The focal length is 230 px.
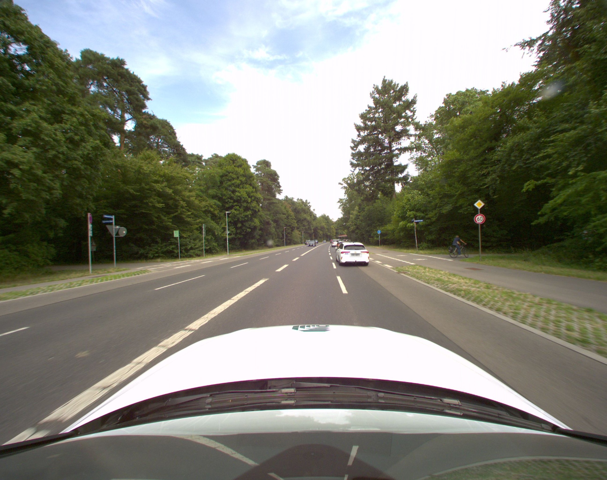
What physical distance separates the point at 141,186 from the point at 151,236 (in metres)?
4.85

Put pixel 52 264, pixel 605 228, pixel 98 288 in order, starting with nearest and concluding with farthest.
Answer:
pixel 98 288, pixel 605 228, pixel 52 264

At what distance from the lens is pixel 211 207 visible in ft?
104

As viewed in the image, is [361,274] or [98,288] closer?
[98,288]

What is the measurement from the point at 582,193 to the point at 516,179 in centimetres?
1693

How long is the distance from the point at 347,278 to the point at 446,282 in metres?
3.47

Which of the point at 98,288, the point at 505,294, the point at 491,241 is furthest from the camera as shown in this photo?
the point at 491,241

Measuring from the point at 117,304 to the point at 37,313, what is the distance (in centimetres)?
138

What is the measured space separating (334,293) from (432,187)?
2676 cm

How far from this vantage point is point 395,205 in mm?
36602

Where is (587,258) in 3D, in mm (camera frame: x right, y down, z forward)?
(12549, 897, 10173)

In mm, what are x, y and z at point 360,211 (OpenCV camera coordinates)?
(13877, -6978, 59607)

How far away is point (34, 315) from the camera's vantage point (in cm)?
482

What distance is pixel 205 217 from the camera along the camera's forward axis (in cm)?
2887

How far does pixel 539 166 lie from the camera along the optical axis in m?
11.4

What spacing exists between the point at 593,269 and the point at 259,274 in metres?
13.2

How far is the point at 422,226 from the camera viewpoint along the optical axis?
26.0 metres

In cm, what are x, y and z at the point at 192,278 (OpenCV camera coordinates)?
(-486, 164, 961)

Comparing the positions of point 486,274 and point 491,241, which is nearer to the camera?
point 486,274

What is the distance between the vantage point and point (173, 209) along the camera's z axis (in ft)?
85.6

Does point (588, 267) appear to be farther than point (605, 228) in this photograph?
Yes

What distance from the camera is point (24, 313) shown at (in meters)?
4.97

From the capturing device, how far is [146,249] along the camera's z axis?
22719 mm
